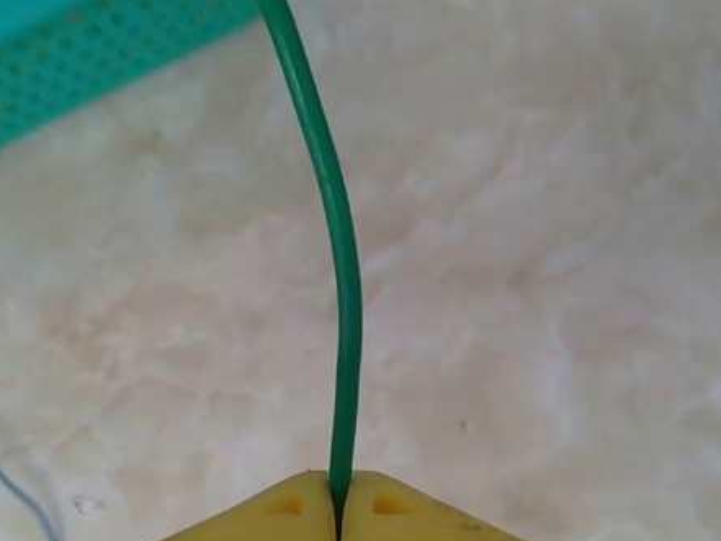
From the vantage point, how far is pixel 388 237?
0.834 ft

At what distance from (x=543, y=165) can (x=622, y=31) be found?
0.06m

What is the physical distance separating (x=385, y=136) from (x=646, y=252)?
0.357 ft

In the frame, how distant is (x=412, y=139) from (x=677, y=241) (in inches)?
4.17

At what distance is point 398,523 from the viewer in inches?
2.97

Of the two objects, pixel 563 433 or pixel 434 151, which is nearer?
pixel 563 433

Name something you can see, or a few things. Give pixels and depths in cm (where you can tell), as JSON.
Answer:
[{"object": "marbled table", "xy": [631, 193], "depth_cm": 24.3}, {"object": "green cable", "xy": [322, 160]}]

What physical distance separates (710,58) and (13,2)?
24.2 cm

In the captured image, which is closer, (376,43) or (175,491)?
(175,491)

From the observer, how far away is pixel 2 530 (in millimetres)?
256

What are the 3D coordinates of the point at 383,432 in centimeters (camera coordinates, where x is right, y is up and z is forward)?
(0.8, -6.0, 24.0)

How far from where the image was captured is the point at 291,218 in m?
0.26

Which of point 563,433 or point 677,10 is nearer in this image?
point 563,433

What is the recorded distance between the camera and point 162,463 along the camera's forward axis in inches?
9.87

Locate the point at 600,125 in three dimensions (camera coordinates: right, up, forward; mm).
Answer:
(92, 56, 250)

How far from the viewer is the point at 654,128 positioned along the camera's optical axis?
0.25 metres

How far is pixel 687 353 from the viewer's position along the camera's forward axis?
9.01 inches

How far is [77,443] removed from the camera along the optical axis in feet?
0.85
